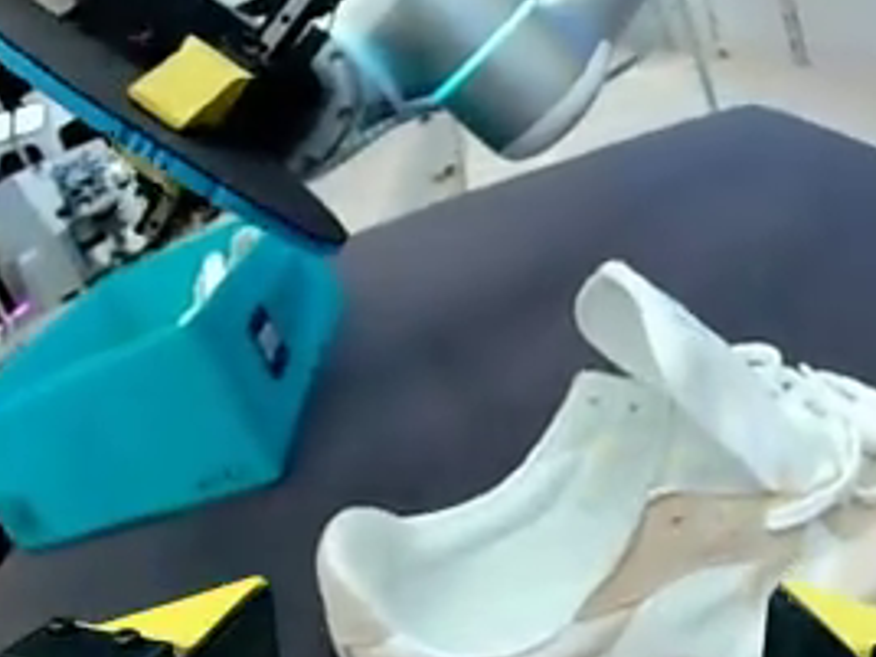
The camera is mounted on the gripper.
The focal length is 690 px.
[request] If you stuck a marker halfway between the tongue and the shoe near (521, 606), which side of the marker would the tongue be on, left or right?
[reply] Right
[request] To carry something from the tongue over to the shoe, which direction in the camera image does the arm travel, right or left?
[reply] Left
